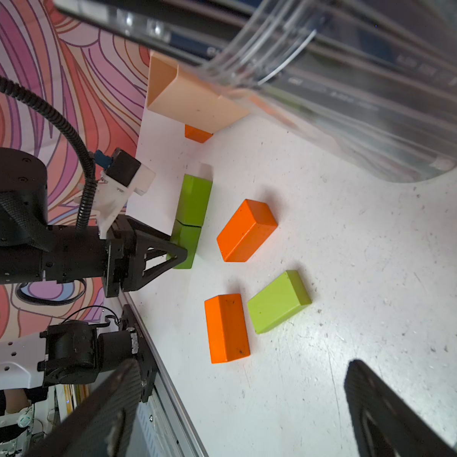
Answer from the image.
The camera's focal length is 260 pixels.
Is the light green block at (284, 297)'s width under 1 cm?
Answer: no
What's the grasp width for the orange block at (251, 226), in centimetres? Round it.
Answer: approx. 4 cm
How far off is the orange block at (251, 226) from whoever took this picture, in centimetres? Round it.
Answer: approx. 24 cm
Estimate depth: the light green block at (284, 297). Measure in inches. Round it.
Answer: approx. 9 in
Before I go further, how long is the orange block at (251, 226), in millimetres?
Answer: approx. 67 mm
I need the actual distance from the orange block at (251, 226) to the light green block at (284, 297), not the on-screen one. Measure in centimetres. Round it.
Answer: approx. 7 cm
